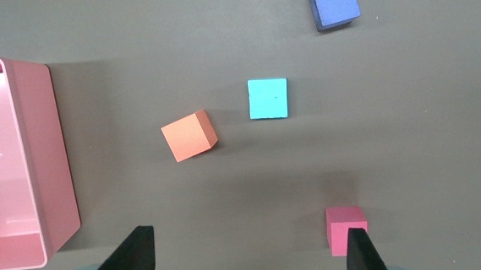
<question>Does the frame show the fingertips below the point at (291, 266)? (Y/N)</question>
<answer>N.</answer>
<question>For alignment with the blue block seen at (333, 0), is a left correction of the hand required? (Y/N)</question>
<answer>N.</answer>
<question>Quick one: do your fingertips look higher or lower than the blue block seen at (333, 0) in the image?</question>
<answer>In the image, the fingertips appear lower than the blue block seen at (333, 0).</answer>
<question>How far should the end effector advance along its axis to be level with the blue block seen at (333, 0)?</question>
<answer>Around 13.0 in forward.</answer>
